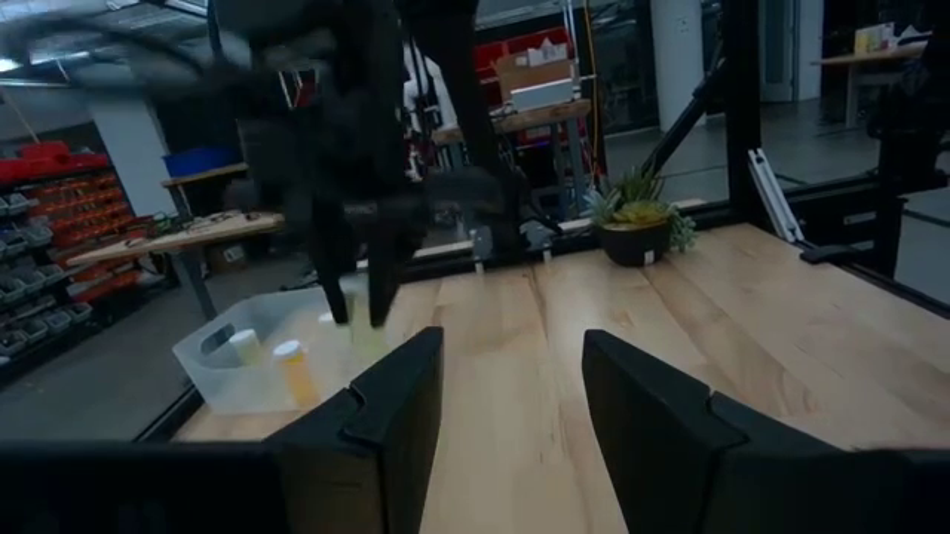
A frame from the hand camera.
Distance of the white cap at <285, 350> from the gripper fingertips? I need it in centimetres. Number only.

41

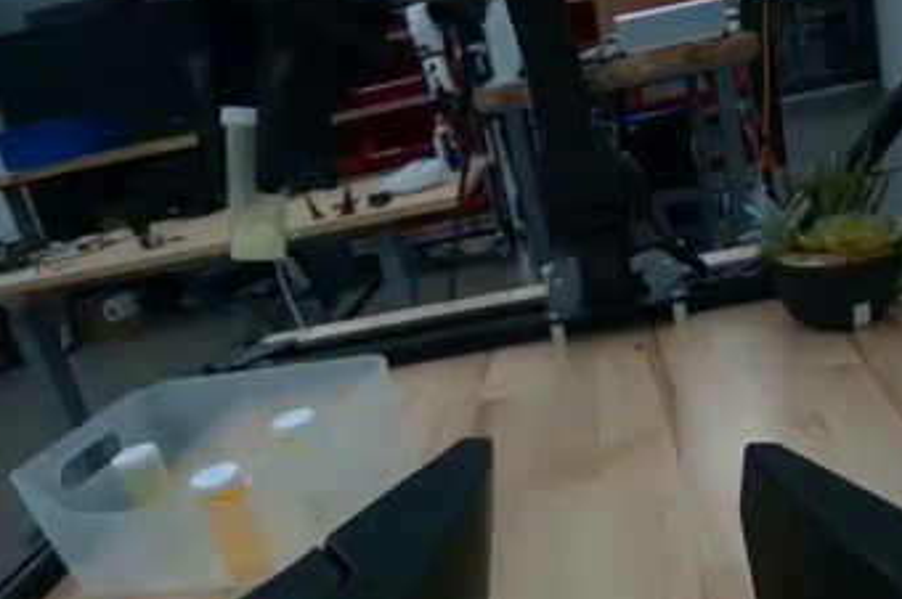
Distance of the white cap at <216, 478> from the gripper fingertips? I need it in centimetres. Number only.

41

